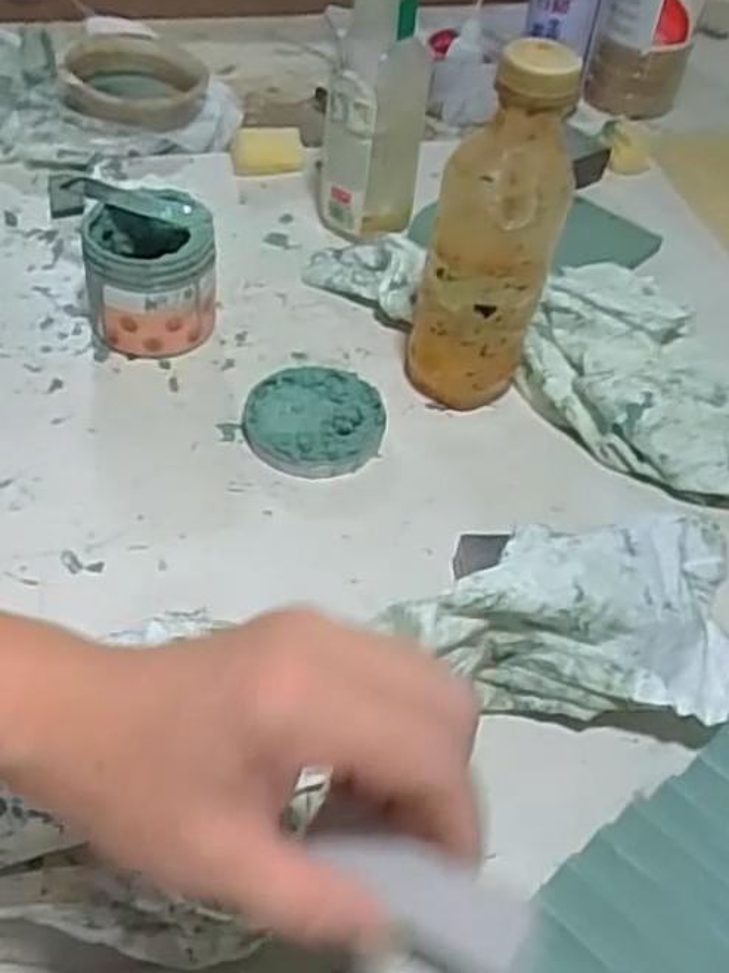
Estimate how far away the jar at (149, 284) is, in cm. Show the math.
Endpoints: (148, 190), (149, 359)
Actual size ≈ 10.8 cm
Apparent size = √((149 - 148)² + (359 - 190)²) = 169 px
Focal length ≈ 980 px
Distance from the camera = focal length · actual size / apparent size = 980 · 10.8 / 169 = 62.6 cm
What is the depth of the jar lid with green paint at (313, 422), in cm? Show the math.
Endpoints: (241, 421), (386, 421)
Actual size ≈ 8.7 cm
Apparent size = 386 - 241 = 145 px
Distance from the camera = focal length · actual size / apparent size = 980 · 8.7 / 145 = 58.8 cm
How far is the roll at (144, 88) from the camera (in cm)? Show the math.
Endpoints: (62, 65), (207, 93)
Actual size ≈ 12.6 cm
Apparent size = √((207 - 62)² + (93 - 65)²) = 148 px
Distance from the camera = focal length · actual size / apparent size = 980 · 12.6 / 148 = 83.4 cm
